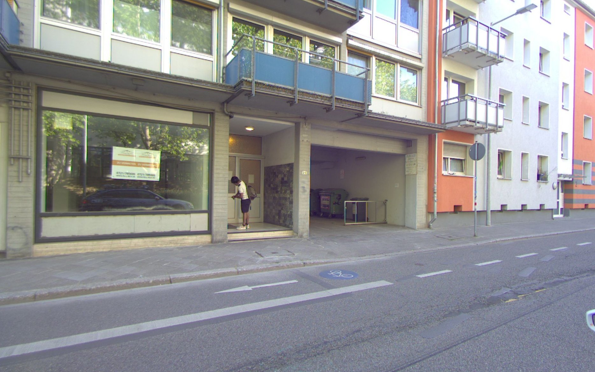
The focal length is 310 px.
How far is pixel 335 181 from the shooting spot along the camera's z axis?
54.7ft

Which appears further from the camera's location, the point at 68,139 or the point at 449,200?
the point at 449,200

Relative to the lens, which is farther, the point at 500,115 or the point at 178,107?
the point at 500,115

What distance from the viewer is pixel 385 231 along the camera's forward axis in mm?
10920

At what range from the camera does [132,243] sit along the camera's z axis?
7.26 meters

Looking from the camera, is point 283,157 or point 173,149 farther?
point 173,149

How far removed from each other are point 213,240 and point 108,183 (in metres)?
14.4

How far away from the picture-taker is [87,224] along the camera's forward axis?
6.85m

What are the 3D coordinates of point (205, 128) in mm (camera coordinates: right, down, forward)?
(-2504, -1504, 8577)

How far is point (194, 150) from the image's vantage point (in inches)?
372

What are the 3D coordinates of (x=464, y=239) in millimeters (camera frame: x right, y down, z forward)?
(5398, 1665, 10092)

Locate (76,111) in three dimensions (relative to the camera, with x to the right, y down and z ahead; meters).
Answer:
(-4.76, -1.54, 6.76)

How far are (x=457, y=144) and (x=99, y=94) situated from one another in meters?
13.2

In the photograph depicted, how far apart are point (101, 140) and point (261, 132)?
25.4 feet

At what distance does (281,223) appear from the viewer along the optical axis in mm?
10138

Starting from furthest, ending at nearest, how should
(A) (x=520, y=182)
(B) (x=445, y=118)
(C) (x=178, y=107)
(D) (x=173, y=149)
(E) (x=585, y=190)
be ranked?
(E) (x=585, y=190)
(A) (x=520, y=182)
(D) (x=173, y=149)
(B) (x=445, y=118)
(C) (x=178, y=107)

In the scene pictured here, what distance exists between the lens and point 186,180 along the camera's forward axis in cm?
1093

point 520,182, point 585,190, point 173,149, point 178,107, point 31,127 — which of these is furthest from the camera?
point 585,190

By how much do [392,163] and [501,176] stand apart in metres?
5.92

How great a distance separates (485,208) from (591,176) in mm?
12758

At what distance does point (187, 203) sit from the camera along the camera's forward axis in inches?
414

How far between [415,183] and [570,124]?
1399 cm

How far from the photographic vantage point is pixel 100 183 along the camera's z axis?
739 inches
